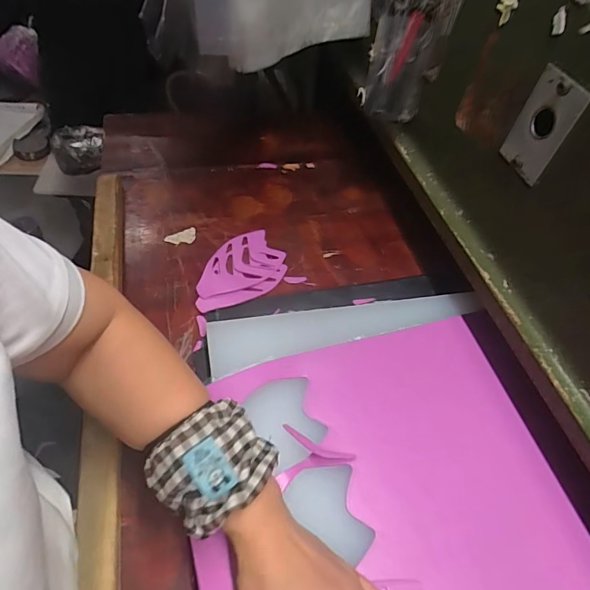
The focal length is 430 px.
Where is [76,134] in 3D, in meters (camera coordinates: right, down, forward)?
(-0.398, -0.291, 0.776)

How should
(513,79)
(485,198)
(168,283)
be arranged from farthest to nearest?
(168,283) → (485,198) → (513,79)

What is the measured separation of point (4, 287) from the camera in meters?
0.228

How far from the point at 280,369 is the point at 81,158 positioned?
1.930 feet

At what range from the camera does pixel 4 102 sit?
1.101 metres

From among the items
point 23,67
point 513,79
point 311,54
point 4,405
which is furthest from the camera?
point 23,67

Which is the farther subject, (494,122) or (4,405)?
(494,122)

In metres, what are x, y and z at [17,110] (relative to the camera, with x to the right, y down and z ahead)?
(-0.702, -0.467, 1.081)

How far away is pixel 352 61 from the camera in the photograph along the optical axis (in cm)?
100.1

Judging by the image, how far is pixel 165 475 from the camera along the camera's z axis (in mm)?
299

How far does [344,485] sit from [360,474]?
0.019m

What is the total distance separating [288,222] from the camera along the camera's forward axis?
650mm

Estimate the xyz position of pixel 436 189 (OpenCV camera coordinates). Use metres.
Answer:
(0.181, -0.134, 0.545)

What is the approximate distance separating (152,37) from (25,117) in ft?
1.442

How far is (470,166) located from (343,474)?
363 mm

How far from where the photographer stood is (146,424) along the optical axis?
0.312 metres

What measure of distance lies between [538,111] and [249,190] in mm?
424

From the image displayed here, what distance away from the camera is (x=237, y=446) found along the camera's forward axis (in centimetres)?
31.0

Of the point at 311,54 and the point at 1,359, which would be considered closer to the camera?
the point at 1,359

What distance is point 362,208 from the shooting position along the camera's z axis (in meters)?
0.686

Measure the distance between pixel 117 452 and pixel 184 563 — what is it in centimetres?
11.3

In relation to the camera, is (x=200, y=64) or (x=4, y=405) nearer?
(x=4, y=405)

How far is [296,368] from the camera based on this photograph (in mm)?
453
